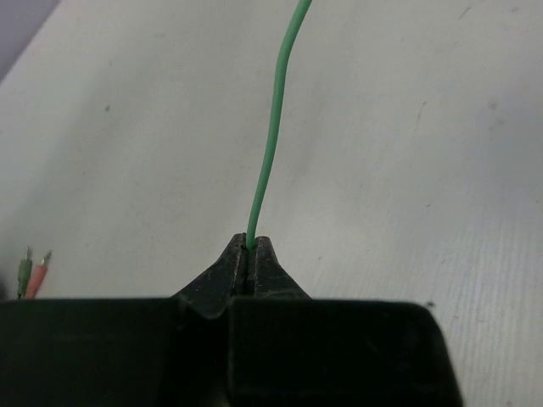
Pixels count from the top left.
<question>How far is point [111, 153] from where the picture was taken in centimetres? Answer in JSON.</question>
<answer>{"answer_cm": 34.9}</answer>
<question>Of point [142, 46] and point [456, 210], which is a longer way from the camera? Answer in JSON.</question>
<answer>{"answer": "point [142, 46]"}</answer>
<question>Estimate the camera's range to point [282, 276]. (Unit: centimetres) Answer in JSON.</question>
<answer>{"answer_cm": 9.7}</answer>
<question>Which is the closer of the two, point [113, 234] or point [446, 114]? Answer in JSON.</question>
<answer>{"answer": "point [446, 114]"}</answer>
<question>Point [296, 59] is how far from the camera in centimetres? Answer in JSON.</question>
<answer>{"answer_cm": 32.6}</answer>
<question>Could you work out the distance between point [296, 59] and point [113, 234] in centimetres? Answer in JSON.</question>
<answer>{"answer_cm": 24.3}</answer>
